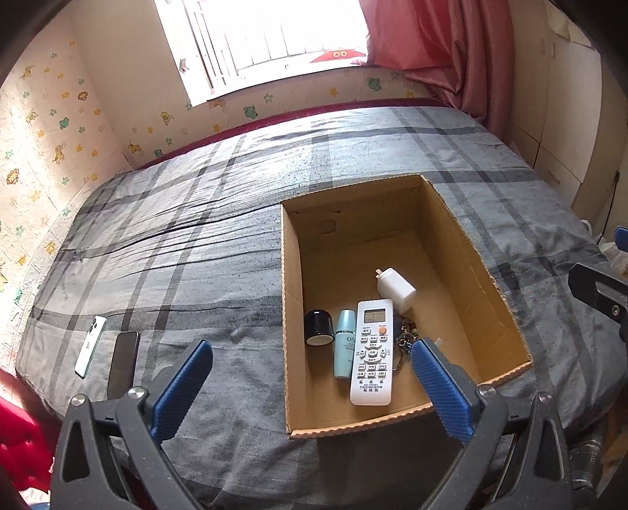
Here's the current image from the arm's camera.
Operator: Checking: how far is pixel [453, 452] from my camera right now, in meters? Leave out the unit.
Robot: 0.175
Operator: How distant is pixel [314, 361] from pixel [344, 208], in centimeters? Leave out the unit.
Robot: 22.1
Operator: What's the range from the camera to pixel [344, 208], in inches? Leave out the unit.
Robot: 13.8
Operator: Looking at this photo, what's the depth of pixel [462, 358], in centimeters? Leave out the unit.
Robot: 24.8
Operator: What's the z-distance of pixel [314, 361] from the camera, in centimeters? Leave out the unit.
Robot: 29.5
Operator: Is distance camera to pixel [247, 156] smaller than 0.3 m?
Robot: no
